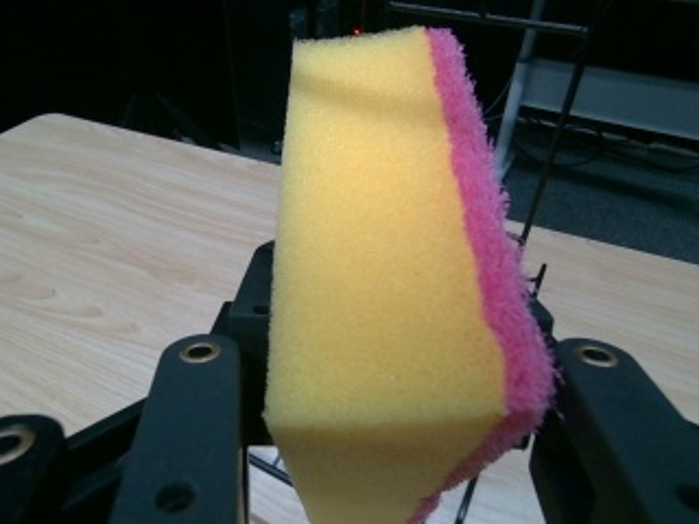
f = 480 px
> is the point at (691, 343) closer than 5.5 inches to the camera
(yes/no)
no
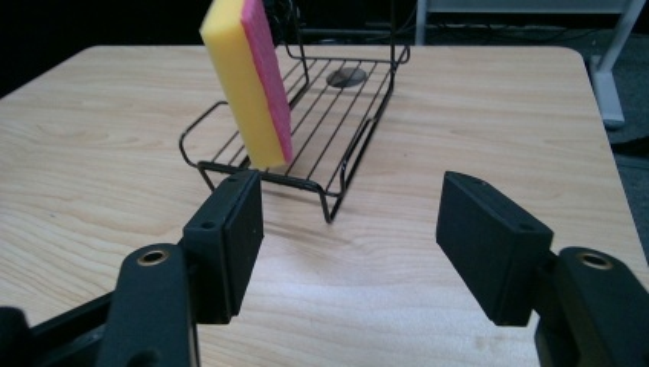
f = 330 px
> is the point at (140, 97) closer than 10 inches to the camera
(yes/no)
no
